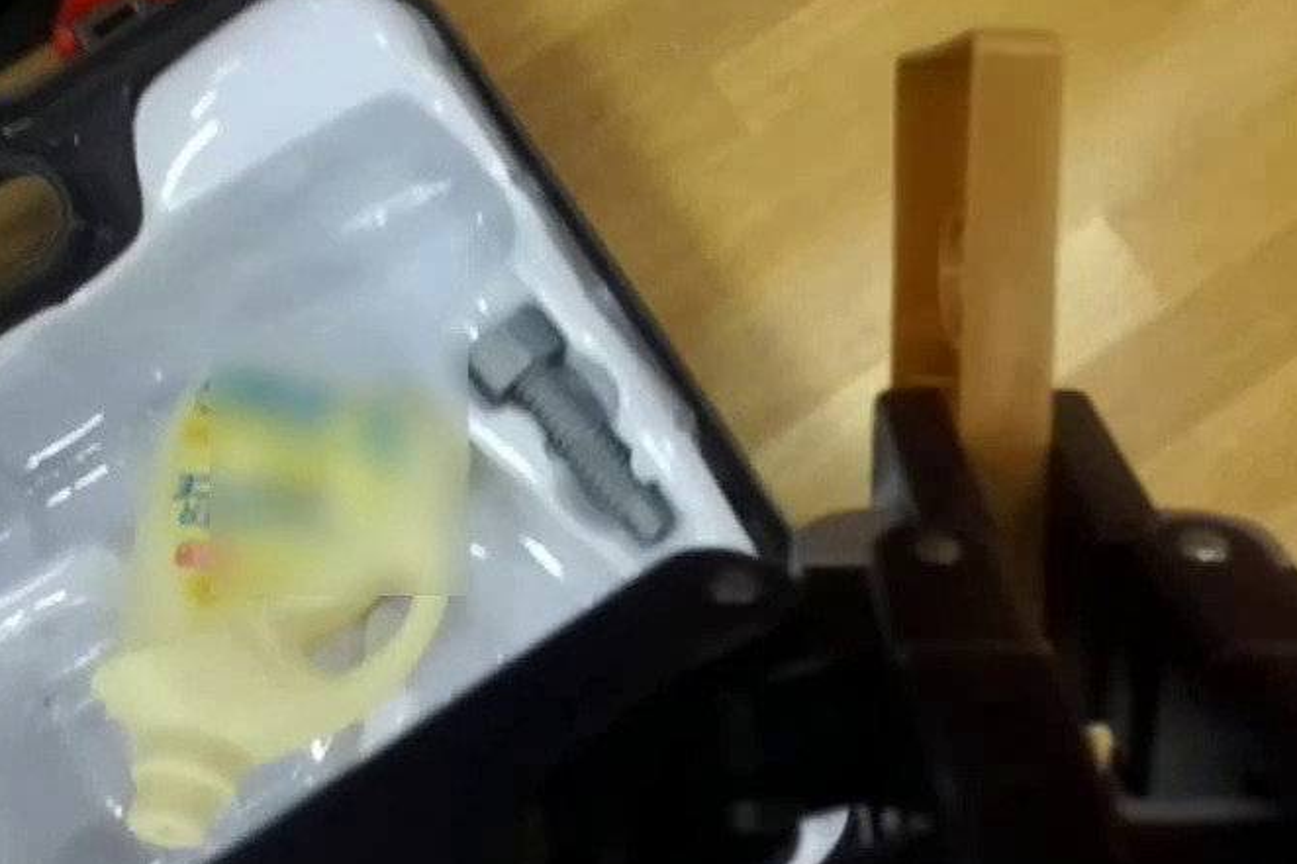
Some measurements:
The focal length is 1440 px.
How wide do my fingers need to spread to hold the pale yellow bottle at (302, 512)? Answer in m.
0.054 m.
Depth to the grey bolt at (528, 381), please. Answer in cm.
29.6 cm.
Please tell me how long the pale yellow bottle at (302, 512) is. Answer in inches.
3.4 in.
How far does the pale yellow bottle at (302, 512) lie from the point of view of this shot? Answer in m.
0.278 m.
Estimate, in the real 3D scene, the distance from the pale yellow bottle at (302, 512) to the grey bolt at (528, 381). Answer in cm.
5.1 cm.
